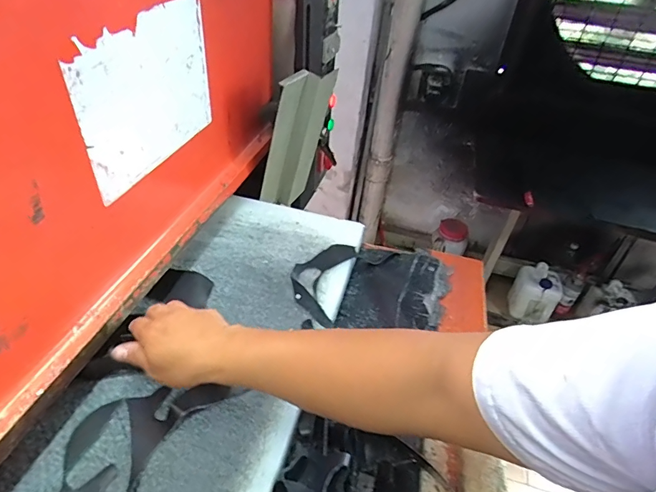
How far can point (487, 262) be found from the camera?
84.52 inches

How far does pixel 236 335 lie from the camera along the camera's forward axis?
1.337ft

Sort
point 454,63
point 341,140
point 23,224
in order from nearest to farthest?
point 23,224
point 454,63
point 341,140

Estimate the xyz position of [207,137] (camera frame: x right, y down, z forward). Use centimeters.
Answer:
(-18.5, -16.7, 65.4)

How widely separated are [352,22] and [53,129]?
1.293 metres

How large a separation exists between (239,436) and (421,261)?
1.341 ft

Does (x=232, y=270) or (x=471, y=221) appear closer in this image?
(x=232, y=270)

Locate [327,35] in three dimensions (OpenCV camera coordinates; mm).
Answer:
(-2, -426, 862)

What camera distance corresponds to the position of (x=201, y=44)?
0.558 meters

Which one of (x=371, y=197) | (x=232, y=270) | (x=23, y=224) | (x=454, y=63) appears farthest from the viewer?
(x=371, y=197)

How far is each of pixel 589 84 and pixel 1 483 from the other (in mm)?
1897

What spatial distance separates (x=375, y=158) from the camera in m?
1.885

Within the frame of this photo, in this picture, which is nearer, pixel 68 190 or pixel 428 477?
pixel 68 190

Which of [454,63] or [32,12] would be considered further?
[454,63]

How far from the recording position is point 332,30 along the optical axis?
877 millimetres

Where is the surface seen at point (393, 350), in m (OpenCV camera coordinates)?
(0.058, 0.092, 0.374)

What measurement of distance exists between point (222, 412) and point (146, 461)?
8.6 cm

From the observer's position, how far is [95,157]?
425 mm

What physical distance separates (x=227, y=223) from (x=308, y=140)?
10.13 inches

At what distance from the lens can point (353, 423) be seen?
15.07 inches

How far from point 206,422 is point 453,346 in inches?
10.97

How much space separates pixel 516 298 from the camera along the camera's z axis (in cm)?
195.3

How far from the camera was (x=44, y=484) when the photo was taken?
0.398m
